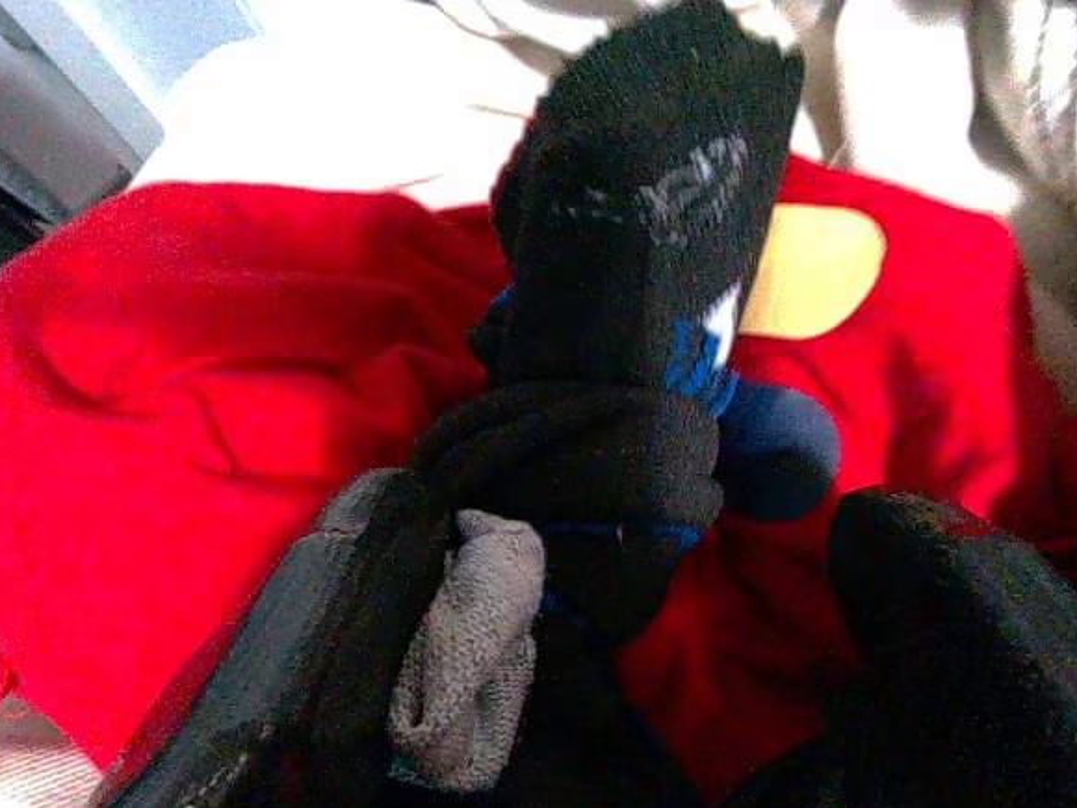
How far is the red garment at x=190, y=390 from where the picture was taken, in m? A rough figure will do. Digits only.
0.12
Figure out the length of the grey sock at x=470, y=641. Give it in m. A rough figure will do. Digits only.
0.03
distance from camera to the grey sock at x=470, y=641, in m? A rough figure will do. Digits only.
0.08
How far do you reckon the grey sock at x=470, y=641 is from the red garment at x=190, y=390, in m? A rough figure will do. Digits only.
0.07
